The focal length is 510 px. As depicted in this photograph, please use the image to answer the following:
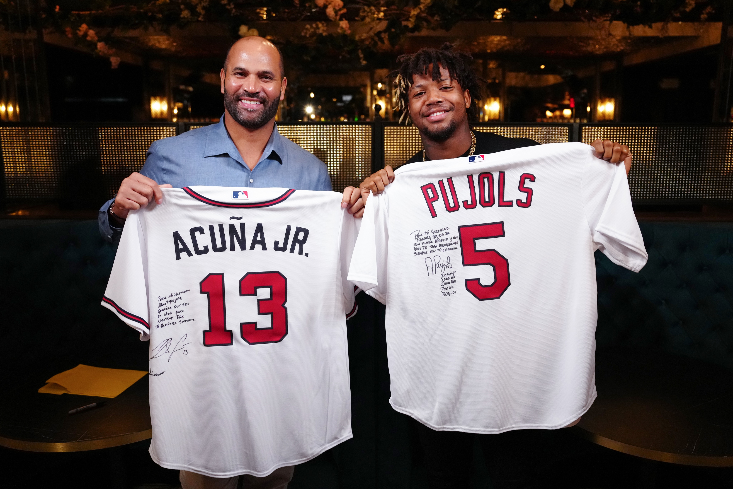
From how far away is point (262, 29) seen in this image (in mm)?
4473

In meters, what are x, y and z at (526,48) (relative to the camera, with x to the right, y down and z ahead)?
(2.36, -2.88, 7.46)

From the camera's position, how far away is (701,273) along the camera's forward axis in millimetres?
2334

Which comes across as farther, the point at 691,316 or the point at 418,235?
the point at 691,316

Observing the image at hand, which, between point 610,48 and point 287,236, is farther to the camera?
point 610,48

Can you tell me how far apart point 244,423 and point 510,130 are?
2.00 metres

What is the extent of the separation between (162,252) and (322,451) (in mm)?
777

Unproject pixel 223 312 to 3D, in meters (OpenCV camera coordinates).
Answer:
(-0.42, 0.20, 1.49)

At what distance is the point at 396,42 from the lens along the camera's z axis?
3.51 meters

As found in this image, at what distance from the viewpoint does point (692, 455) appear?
4.73ft

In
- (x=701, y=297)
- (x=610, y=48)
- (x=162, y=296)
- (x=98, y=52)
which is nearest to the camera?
(x=162, y=296)

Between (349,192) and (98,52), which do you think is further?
(98,52)

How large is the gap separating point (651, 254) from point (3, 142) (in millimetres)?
3323

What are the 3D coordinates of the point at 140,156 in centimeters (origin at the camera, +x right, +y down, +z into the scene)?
(-121, -47, 272)

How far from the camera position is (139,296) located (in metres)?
1.45

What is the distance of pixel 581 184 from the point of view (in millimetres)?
1520

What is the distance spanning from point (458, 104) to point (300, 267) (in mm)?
750

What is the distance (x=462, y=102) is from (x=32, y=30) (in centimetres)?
308

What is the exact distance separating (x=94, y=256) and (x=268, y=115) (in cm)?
126

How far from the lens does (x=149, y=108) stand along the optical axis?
834cm

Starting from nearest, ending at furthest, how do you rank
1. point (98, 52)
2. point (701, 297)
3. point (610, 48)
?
point (701, 297), point (98, 52), point (610, 48)

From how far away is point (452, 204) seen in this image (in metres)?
1.53

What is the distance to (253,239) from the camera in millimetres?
1505
